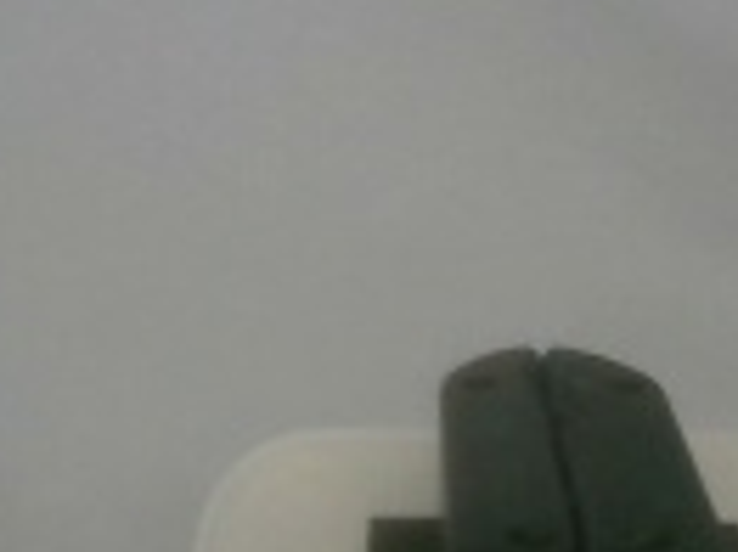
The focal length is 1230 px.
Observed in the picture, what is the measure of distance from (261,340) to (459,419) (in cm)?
6.1

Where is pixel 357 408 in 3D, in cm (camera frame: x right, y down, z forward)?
(-0.1, 1.6, 14.8)

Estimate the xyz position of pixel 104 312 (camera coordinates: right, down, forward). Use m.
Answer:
(-0.033, 0.005, 0.155)

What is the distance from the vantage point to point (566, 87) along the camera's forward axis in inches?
6.45

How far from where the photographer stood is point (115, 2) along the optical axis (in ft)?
0.57

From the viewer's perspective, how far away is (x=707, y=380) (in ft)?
0.48

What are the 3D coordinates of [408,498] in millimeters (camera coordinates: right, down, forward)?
(4, 20, 108)

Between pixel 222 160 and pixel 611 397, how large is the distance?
3.13 inches

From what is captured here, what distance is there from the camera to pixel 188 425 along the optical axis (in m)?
0.15

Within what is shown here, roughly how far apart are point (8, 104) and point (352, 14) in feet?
0.16

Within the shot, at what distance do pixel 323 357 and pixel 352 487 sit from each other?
0.04 m

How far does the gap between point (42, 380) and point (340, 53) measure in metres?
0.06

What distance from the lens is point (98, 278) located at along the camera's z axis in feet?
0.52

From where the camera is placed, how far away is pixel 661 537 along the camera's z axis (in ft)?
0.26

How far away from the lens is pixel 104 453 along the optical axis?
0.15 m

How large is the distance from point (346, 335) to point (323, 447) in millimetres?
37

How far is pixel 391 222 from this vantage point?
0.16 m

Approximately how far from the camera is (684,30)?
0.17m
